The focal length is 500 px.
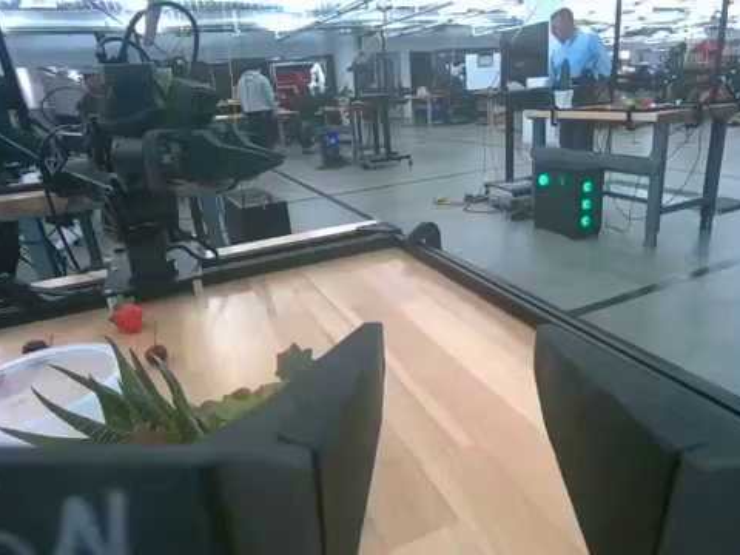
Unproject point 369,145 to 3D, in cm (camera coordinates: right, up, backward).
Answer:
(0.6, 146.9, -557.4)

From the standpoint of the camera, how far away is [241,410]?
0.962ft

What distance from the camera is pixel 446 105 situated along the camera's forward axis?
5391 millimetres

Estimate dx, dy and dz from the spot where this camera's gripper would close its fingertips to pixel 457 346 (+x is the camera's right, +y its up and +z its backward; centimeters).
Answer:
(6.9, -5.0, -38.8)

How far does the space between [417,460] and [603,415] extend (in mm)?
295

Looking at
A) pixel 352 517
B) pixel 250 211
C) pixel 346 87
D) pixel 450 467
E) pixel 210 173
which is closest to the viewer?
pixel 352 517

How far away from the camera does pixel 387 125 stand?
17.805ft

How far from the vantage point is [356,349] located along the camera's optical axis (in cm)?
9.1

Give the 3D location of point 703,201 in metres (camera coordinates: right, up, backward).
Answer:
(2.597, 0.594, -3.638)

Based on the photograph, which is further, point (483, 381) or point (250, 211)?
point (250, 211)

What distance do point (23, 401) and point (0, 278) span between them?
36.0 cm

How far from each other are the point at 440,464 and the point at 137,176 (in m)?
0.48

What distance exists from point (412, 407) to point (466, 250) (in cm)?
344.7

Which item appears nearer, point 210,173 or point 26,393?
point 26,393

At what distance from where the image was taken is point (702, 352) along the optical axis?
2.12 meters

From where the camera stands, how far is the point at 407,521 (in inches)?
11.77

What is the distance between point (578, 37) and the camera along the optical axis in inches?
132.09

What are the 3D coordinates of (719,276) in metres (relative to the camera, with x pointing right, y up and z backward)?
(2.138, 0.004, -2.854)

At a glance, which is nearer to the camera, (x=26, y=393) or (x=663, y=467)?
(x=663, y=467)

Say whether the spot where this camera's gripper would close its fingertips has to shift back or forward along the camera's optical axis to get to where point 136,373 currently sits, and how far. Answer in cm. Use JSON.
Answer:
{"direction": "forward", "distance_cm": 18.2}

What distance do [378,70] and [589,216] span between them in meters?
2.87

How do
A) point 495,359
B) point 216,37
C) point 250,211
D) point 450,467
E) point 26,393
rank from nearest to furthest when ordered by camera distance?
point 450,467 → point 26,393 → point 495,359 → point 250,211 → point 216,37

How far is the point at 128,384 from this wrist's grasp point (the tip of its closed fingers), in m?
0.23

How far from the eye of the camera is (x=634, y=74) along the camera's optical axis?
3417 millimetres

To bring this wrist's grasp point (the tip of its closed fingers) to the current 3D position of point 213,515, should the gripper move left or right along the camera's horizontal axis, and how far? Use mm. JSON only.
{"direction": "left", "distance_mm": 31}

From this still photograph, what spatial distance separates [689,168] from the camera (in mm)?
4077

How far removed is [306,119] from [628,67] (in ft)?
10.67
